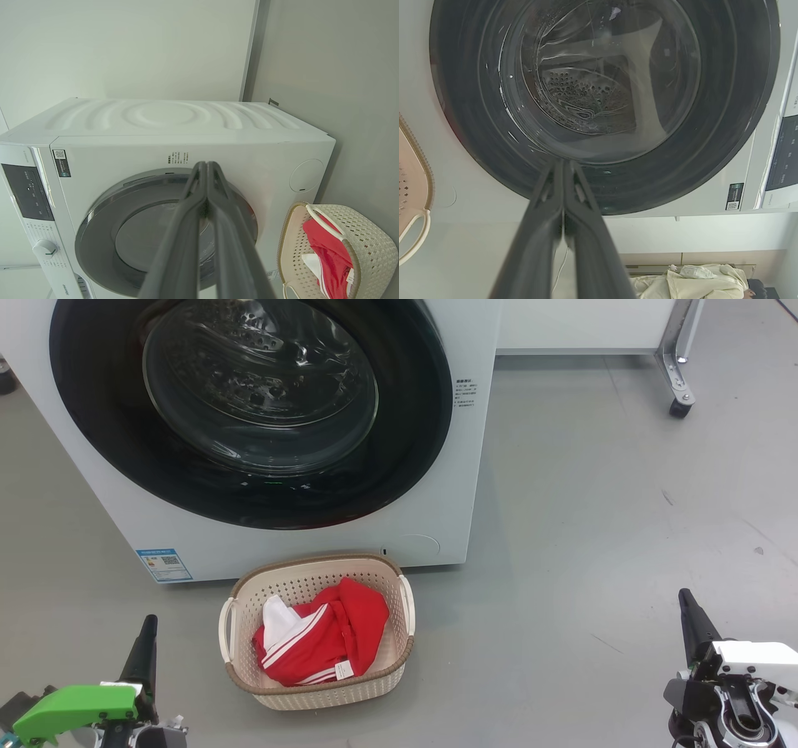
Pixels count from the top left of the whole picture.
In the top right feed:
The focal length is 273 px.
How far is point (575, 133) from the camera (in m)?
0.462
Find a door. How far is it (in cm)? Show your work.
Pixel: (462, 95)
Opposite edges: (432, 71), (776, 71)
Apparent size = 776 - 432 = 344 px
Actual size ≈ 42.8 cm
Distance from the camera = focal length · actual size / apparent size = 273 · 42.8 / 344 = 34.0 cm
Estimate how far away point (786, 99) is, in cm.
35.8
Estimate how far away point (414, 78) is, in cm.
40.1
